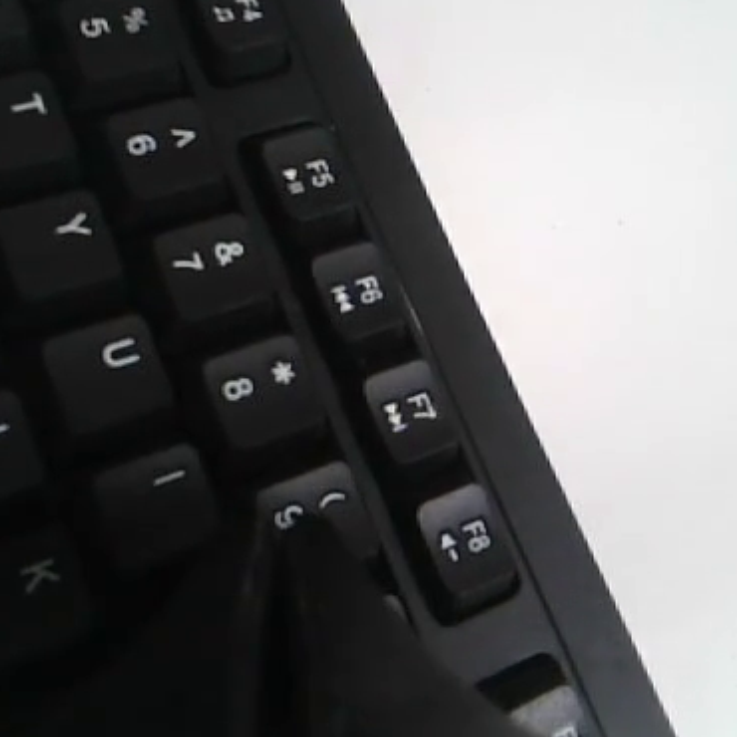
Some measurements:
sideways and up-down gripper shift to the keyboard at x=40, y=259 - left by 3.1 centimetres; up by 4.0 centimetres
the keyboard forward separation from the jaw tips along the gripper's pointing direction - 2.8 centimetres
